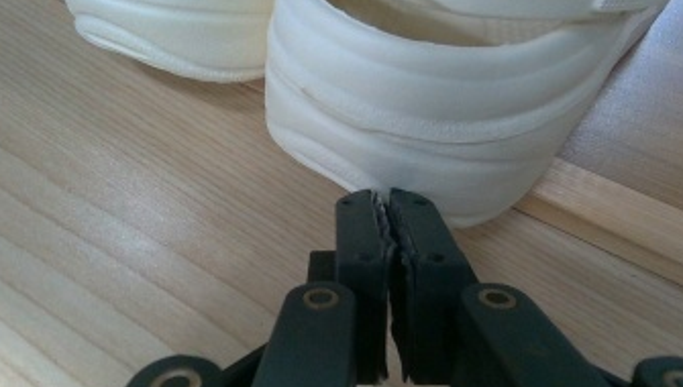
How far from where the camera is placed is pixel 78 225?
13.2 cm

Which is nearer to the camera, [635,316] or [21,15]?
[635,316]

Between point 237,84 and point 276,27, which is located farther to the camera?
point 237,84

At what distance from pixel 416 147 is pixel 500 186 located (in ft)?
0.086

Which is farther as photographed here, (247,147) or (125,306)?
(247,147)

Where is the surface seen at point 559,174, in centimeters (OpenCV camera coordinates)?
(6.9, -0.6, 14.0)

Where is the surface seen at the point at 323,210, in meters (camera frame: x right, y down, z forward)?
(-0.006, 0.005, 0.139)

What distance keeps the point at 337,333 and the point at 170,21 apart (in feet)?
0.345

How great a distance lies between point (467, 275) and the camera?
0.247 feet

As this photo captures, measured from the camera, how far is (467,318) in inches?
2.62

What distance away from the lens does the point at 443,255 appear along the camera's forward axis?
0.077m

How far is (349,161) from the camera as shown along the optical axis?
105 millimetres

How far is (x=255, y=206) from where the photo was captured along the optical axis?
5.45 inches

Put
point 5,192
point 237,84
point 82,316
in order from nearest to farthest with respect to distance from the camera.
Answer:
point 82,316 < point 5,192 < point 237,84

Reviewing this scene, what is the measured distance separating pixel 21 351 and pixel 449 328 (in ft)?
0.348

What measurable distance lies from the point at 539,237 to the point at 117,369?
0.124m

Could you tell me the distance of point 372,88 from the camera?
86 mm

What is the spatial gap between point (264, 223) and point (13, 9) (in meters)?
0.158

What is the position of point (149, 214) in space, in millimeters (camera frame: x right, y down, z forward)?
(-58, 7, 135)

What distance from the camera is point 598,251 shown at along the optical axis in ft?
0.442

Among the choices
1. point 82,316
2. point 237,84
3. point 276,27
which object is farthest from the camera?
point 237,84

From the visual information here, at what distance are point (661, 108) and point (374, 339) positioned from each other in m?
0.160

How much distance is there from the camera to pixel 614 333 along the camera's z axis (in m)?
0.120
